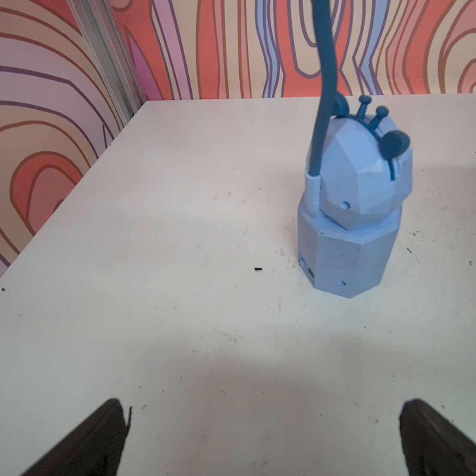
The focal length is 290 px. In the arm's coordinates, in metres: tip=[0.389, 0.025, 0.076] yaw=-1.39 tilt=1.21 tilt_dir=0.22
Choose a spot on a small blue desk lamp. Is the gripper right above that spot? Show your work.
Small blue desk lamp: pixel (351, 223)
Going straight down, the gripper lands at: (273, 454)
Error right in the image ≈ 0.045 m
Error up in the image ≈ 0.079 m
Image right, in the arm's axes = (cos(yaw), sin(yaw)) = (cos(-1.39), sin(-1.39)) = (0.180, -0.984)
Image up, in the arm's axes = (-sin(yaw), cos(yaw)) = (0.984, 0.180)
Move = error right * image right + error up * image up = 0.045 * (0.180, -0.984) + 0.079 * (0.984, 0.180) = (0.086, -0.030) m
Target = tip + move = (0.389, 0.025) + (0.086, -0.030) = (0.475, -0.005) m
Distance to move = sqrt(0.086^2 + (-0.030)^2) = 0.091 m
Lined up (within 0.02 m)? 0.091 >= 0.02, so no
